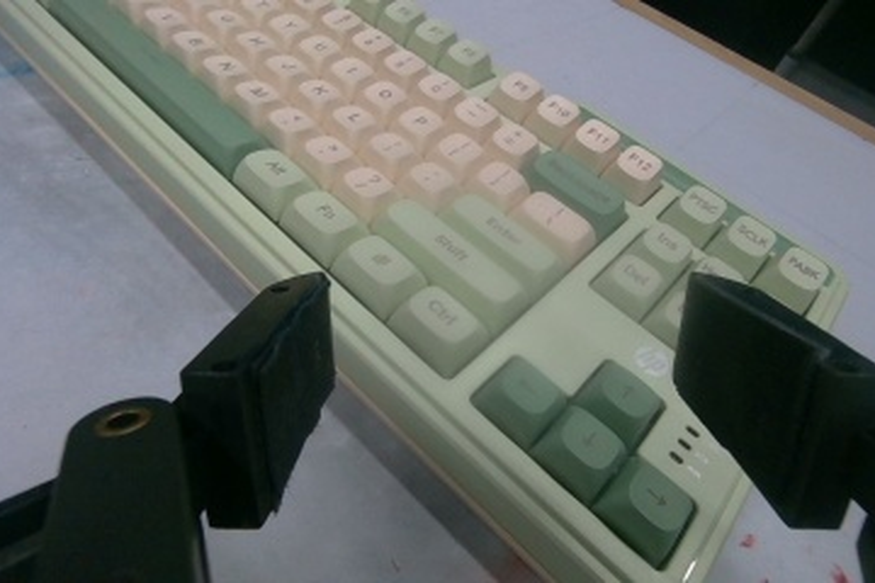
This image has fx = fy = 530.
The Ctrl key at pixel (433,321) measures 0.022m across.
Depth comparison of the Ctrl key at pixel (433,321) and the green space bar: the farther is the green space bar.
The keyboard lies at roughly 0.177m from the camera.
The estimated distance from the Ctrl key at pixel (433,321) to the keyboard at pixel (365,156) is 0.071m.
